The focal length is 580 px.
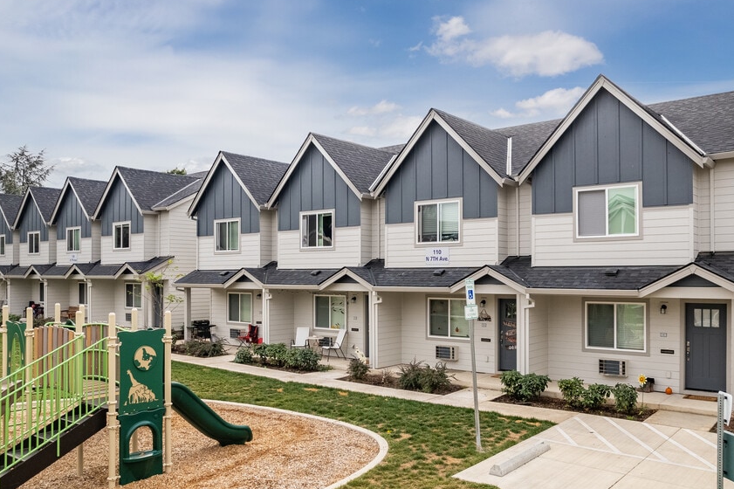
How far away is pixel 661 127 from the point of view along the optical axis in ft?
46.3

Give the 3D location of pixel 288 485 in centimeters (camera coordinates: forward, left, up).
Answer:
(826, 114, -349)

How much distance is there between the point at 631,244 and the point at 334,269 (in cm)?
1030

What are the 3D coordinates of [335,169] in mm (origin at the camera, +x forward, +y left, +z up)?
(21294, 1156, 2730)

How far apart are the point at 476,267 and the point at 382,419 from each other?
262 inches

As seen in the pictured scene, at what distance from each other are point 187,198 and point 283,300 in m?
9.83

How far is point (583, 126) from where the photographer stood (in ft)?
51.3

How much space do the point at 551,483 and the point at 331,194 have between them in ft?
48.2

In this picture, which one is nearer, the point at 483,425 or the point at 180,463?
the point at 180,463

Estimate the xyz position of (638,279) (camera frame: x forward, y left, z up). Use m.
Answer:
(13.97, -6.56, -0.86)

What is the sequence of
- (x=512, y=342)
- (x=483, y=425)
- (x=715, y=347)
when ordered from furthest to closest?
(x=512, y=342) → (x=715, y=347) → (x=483, y=425)

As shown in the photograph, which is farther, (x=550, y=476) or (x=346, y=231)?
(x=346, y=231)

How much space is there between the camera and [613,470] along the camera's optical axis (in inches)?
353

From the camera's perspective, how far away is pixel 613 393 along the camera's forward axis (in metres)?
13.6

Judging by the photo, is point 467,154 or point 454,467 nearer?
point 454,467

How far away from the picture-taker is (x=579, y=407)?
1321 centimetres

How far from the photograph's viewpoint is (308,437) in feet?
35.7

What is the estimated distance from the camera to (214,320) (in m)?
26.0

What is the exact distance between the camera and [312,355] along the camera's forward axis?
746 inches

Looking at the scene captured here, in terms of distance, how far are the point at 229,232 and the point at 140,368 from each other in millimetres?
17240

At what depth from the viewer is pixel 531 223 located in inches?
649

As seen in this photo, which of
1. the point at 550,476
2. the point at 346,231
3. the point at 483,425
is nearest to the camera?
the point at 550,476

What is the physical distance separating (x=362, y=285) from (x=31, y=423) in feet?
38.3
